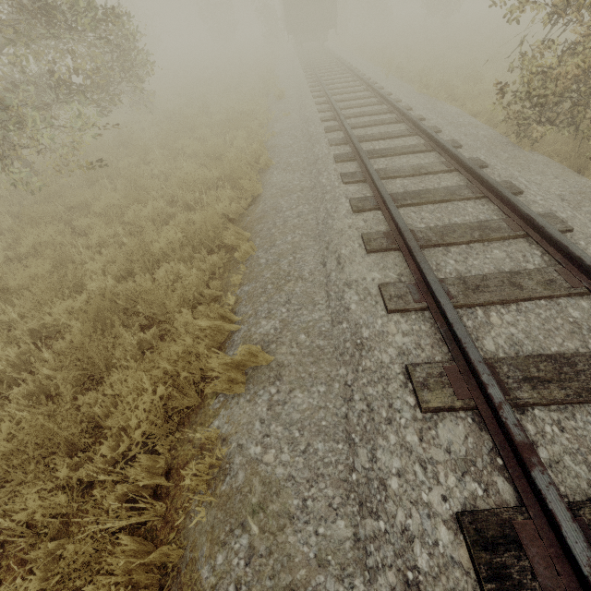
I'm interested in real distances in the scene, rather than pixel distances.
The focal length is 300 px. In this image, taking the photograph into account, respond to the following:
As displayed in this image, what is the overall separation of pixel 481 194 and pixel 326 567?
190 inches

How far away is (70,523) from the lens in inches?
103

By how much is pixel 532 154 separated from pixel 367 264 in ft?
16.0

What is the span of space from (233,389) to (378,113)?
8.46 m

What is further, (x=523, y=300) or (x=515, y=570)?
(x=523, y=300)

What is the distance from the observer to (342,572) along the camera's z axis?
179 centimetres

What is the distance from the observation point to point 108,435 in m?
2.88

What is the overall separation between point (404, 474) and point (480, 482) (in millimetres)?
465

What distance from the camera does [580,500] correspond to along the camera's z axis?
1753 millimetres

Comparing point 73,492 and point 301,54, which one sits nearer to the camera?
point 73,492

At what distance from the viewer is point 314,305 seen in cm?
343

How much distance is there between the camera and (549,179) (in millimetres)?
4902

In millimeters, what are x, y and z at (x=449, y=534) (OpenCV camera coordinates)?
(906, 1407, 1742)

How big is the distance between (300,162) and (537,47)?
14.3ft

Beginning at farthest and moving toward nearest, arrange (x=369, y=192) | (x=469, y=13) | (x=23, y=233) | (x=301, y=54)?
(x=469, y=13), (x=301, y=54), (x=23, y=233), (x=369, y=192)

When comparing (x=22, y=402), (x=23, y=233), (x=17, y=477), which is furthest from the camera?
(x=23, y=233)

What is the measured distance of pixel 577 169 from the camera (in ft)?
20.0

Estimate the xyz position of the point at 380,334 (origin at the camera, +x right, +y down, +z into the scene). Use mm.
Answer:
(819, 376, 2834)

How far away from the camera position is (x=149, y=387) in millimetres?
2887

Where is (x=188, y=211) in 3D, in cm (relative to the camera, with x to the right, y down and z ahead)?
(-217, -170, 602)

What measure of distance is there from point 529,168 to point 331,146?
3832 mm

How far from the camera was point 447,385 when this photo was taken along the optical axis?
2344 millimetres

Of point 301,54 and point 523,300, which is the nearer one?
point 523,300
